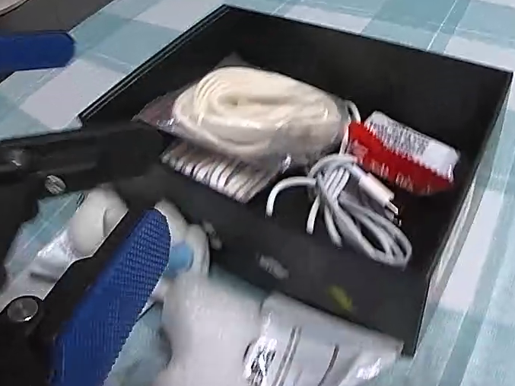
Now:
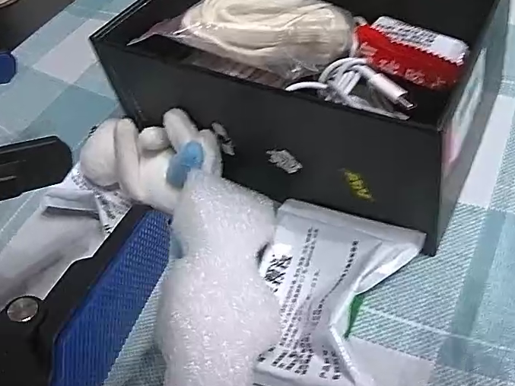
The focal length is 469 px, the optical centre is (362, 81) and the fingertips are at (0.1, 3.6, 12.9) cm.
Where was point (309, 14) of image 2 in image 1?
[303, 108]
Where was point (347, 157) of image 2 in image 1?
[332, 276]
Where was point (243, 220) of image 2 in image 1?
[230, 320]
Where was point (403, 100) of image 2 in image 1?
[391, 205]
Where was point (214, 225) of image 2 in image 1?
[204, 328]
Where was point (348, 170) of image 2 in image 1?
[334, 286]
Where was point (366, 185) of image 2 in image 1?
[350, 299]
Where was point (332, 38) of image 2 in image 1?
[323, 130]
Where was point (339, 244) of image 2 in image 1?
[322, 346]
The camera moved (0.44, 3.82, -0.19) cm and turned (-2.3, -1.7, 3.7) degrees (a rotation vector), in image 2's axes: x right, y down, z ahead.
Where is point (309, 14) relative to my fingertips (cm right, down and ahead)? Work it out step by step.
In image 1: (303, 108)
Lens distortion: small
Corrected for the turn = (303, 108) rotated by (2.3, 1.7, -3.7) degrees = (318, 92)
Disparity in y = 92 - 14 = 78 px
Pixels from centre = 92 - 81 = 11 px
Depth = (focal length * move down - pixels from centre * move ahead) / disparity = (469 * 3.82 - 11 * (-0.19)) / 78 = (1791.58 - (-2.09)) / 78 = 1793.67 / 78 = 23.0 cm
Right of the camera = (x - centre x) * depth / focal length = (309 - 362) * 23.0 / 469 = -2.6 cm
Down from the camera = (y - centre y) * depth / focal length = (14 - 81) * 23.0 / 469 = -3.3 cm
Offset = (right, down, depth) - fingertips = (-2.6, -3.3, 23.0) - (0.1, 3.6, 12.9) = (-2.7, -6.9, 10.1) cm
Between the fingers? no
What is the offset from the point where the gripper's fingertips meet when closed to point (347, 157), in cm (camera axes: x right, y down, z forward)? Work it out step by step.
In image 1: (332, 276)
Lens distortion: too large to triangulate
Depth: about 16.5 cm
Right of the camera = (x - centre x) * depth / focal length = (347 - 362) * 16.5 / 469 = -0.5 cm
Down from the camera = (y - centre y) * depth / focal length = (157 - 81) * 16.5 / 469 = 2.7 cm
Offset = (right, down, depth) - fingertips = (-0.5, 2.7, 16.5) - (0.1, 3.6, 12.9) = (-0.6, -0.9, 3.6) cm
Between the fingers? no
